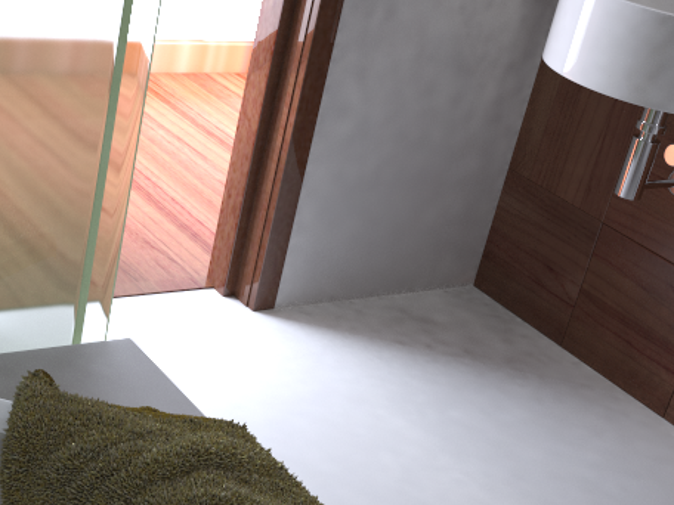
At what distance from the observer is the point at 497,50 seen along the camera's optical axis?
3.00 m

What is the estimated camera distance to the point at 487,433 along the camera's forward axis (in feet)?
8.68

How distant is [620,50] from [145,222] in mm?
1301

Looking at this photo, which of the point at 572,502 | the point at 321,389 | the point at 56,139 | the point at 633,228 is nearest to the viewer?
the point at 56,139

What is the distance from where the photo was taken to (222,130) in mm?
3972

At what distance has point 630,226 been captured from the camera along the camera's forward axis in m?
2.91

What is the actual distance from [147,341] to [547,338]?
991mm

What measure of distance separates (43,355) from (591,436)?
1438mm

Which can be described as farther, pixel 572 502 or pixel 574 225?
pixel 574 225

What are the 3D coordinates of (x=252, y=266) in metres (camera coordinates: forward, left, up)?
(2.89, 0.19, -0.03)

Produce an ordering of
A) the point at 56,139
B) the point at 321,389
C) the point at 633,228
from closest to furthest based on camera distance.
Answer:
1. the point at 56,139
2. the point at 321,389
3. the point at 633,228

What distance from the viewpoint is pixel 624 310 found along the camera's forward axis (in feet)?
9.66

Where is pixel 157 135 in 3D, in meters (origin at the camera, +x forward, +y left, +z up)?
(3.81, 0.52, 0.34)

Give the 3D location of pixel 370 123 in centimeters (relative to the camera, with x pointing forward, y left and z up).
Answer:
(287, -7, 28)

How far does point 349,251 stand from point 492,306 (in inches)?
17.0

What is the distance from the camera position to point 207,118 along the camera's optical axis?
13.3ft

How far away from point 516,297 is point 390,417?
2.29 feet

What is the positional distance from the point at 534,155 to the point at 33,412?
6.37 ft

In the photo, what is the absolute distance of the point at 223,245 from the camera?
9.60ft

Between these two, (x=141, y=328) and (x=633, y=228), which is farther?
(x=633, y=228)

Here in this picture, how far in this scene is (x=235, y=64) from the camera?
14.9ft

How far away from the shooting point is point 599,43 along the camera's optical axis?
95.3 inches
